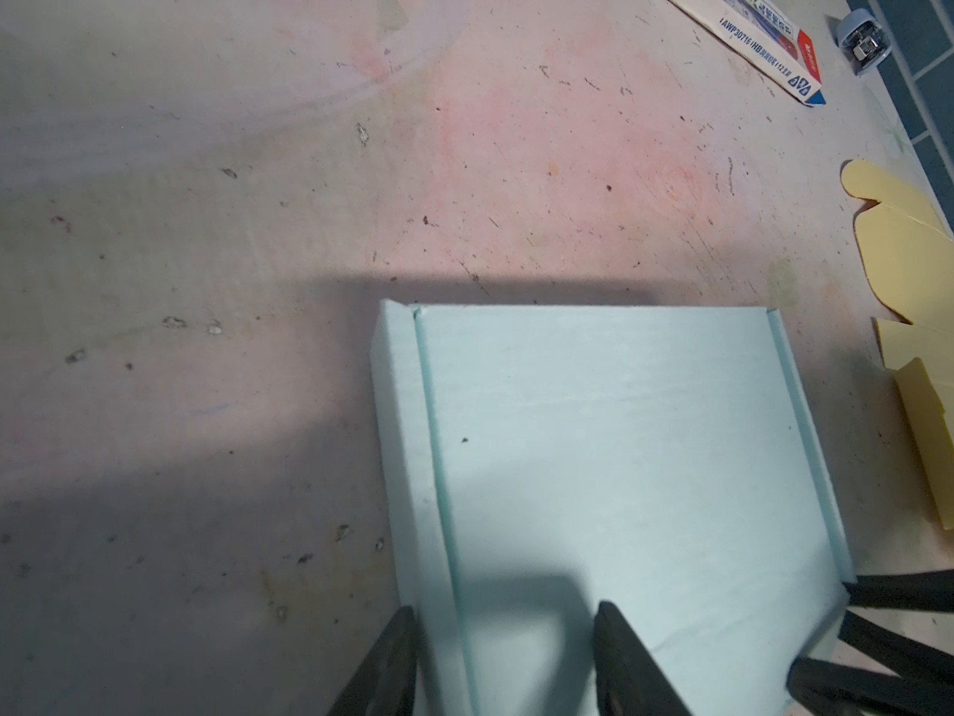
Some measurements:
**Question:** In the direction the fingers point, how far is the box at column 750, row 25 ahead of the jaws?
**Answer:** About 12.0 in.

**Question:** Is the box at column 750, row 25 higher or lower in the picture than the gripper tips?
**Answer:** In the picture, the box at column 750, row 25 appears higher than the gripper tips.

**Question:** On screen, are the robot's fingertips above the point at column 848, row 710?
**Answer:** Yes.

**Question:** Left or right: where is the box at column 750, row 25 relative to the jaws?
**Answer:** Right, I think.

